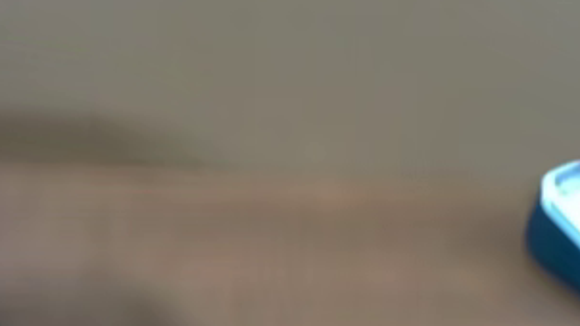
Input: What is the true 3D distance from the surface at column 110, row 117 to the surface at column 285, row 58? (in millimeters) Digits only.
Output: 198
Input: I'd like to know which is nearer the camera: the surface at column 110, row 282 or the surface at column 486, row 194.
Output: surface at column 110, row 282
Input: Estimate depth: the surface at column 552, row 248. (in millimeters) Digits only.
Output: 575
